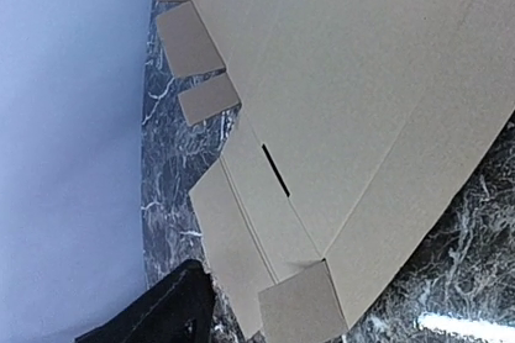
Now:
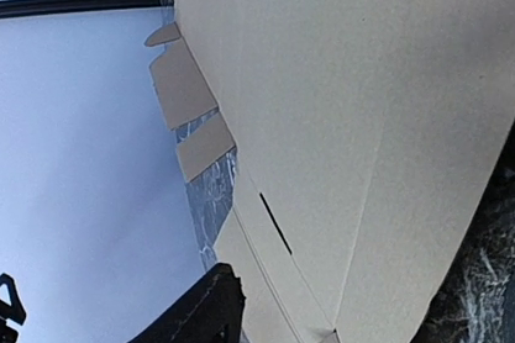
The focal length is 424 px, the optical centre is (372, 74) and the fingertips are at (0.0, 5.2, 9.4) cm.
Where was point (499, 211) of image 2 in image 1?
[499, 149]
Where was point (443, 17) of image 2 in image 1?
[492, 26]
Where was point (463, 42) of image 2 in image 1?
[505, 41]
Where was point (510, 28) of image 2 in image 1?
out of view
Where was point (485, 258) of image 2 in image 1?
[483, 182]
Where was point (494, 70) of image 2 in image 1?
out of view
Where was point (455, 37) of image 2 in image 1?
[499, 38]
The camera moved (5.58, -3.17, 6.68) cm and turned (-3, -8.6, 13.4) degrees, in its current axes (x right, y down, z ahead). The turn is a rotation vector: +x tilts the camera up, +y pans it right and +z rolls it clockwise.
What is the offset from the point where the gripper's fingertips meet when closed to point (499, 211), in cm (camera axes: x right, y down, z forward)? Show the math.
In image 1: (499, 149)
Lens distortion: noticeable, but triangulation still works here
Corrected for the turn = (499, 149) rotated by (3, 8.6, -13.4) degrees = (583, 90)
Disparity in y = 90 - 211 = -121 px
Pixels from centre = 90 - 74 = 16 px
Depth = (focal length * move down - pixels from centre * move ahead) / disparity = (424 * (-3.17) - 16 * 6.68) / (-121) = (-1344.08 - 106.88) / (-121) = -1450.96 / (-121) = 12.0 cm
Right of the camera ≈ 3.8 cm
Down from the camera ≈ 4.1 cm
From the fingertips = (right, down, depth) - fingertips = (3.8, 4.1, 12.0) - (0.0, 5.2, 9.4) = (3.8, -1.1, 2.6) cm
Between the fingers? no
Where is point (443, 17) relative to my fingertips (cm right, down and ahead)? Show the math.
In image 1: (492, 26)
Lens distortion: small
Corrected for the turn = (492, 26) rotated by (3, 8.6, -13.4) degrees = (547, -36)
Disparity in x = 547 - 443 = 104 px
Pixels from centre = 547 - 372 = 175 px
Depth = (focal length * move right - pixels from centre * move ahead) / disparity = (424 * 5.58 - 175 * 6.68) / 104 = (2365.92 - 1169) / 104 = 1196.92 / 104 = 11.5 cm
Right of the camera = (x - centre x) * depth / focal length = (443 - 372) * 11.5 / 424 = 1.9 cm
Down from the camera = (y - centre y) * depth / focal length = (17 - 74) * 11.5 / 424 = -1.5 cm
From the fingertips = (right, down, depth) - fingertips = (1.9, -1.5, 11.5) - (0.0, 5.2, 9.4) = (1.9, -6.7, 2.1) cm
Between the fingers? no
